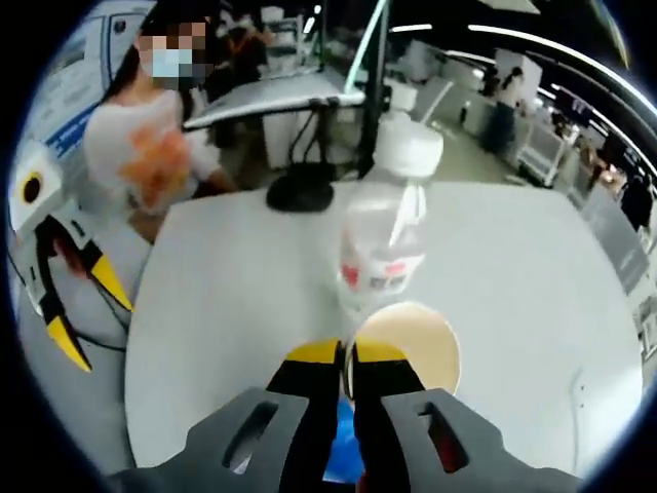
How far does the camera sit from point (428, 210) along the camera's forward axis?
0.321 metres

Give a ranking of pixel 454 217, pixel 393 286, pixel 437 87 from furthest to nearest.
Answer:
1. pixel 437 87
2. pixel 454 217
3. pixel 393 286

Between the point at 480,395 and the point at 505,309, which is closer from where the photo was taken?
the point at 480,395

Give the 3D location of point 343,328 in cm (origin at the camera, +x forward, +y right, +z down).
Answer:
(19.6, 0.5, 8.3)

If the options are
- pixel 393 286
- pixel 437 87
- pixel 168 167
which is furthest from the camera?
pixel 437 87

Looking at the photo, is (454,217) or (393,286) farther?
(454,217)

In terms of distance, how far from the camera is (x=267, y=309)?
0.204 m

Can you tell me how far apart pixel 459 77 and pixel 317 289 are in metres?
4.247

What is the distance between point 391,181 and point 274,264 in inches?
7.08

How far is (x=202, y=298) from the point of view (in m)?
0.204

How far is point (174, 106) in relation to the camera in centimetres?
37.7

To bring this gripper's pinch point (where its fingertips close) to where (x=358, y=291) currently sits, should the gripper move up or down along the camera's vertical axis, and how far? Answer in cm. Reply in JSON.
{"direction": "up", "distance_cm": 2.1}

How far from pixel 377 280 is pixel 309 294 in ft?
0.346

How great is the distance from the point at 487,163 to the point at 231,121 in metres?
3.042

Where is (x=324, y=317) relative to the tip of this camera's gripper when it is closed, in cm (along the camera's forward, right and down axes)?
(7.5, -2.4, 1.9)

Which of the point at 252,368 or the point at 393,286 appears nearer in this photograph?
the point at 393,286

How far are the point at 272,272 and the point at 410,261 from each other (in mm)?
162

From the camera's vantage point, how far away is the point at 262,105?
9.21 inches

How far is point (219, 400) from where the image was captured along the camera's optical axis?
136mm

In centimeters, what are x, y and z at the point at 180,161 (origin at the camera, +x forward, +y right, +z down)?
(49.1, -46.8, -23.6)

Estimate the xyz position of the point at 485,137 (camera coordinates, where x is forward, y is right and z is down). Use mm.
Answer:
(2503, 2259, -1602)

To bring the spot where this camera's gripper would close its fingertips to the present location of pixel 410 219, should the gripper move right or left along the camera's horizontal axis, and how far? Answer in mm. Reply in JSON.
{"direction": "right", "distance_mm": 26}

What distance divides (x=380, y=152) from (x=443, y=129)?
3.760m

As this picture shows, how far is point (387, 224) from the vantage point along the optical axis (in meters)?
0.108

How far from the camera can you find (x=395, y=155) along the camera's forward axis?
8.8cm

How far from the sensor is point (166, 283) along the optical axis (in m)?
0.209

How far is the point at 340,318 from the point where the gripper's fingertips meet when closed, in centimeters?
7.8
